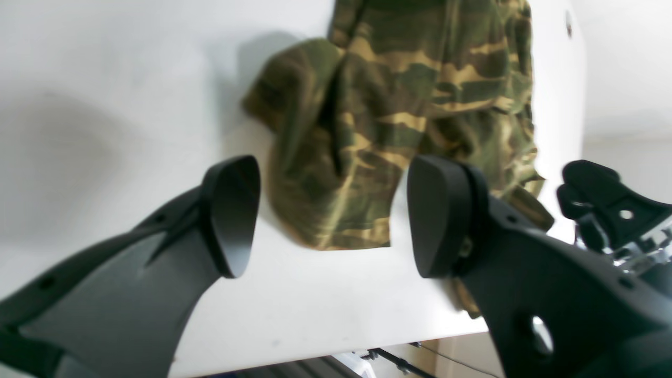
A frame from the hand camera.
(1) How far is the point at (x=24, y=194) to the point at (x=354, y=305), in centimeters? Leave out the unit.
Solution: 18.8
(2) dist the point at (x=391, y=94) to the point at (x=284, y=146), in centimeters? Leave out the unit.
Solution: 8.9
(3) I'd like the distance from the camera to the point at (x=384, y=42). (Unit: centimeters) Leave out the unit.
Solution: 20.2
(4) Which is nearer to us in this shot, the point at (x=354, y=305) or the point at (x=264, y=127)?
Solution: point at (x=264, y=127)
